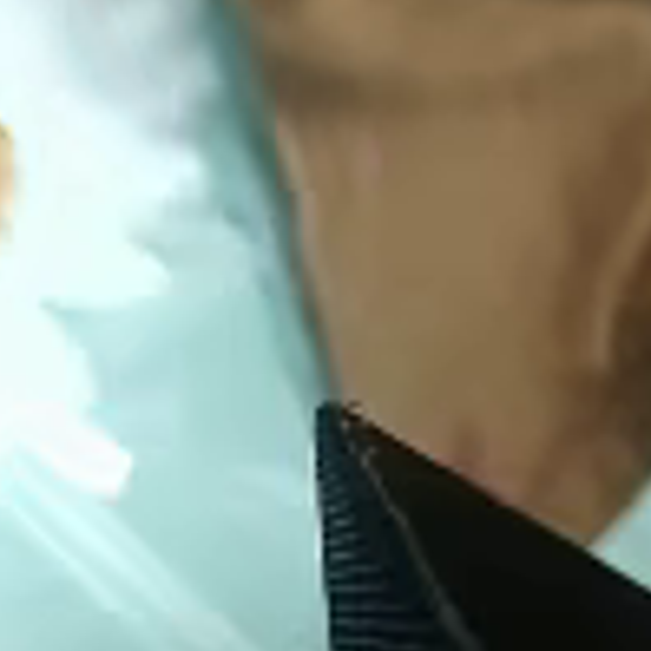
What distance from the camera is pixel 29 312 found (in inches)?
10.28

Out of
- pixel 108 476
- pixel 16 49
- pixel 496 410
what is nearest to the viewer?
pixel 16 49

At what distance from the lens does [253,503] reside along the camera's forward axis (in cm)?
33.3

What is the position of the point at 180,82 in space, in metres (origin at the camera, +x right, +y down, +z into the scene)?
(-0.024, -0.041, 0.264)

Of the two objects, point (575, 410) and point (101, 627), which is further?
point (575, 410)

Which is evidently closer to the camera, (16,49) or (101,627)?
(16,49)

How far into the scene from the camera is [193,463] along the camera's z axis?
313 millimetres

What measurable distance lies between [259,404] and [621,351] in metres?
0.122

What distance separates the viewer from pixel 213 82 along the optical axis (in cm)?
27.0

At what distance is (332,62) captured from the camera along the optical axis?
28.8 centimetres

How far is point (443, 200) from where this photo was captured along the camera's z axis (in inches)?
13.15

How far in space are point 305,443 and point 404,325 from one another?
0.110 feet

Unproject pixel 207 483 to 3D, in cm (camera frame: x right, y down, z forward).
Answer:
(-2.4, 3.2, 31.8)

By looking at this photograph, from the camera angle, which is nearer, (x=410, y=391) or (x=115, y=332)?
(x=115, y=332)

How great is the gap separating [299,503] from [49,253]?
4.24 inches

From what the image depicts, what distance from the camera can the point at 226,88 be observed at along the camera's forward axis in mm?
273

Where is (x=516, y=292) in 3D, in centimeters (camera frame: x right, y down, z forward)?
(4.3, -0.8, 36.8)

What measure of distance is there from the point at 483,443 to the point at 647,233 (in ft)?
0.211

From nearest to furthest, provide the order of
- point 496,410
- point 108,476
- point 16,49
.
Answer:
point 16,49
point 108,476
point 496,410

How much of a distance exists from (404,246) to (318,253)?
0.087 ft

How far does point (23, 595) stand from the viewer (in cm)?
29.3

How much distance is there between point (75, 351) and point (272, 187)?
49 mm

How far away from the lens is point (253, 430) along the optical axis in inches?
12.67
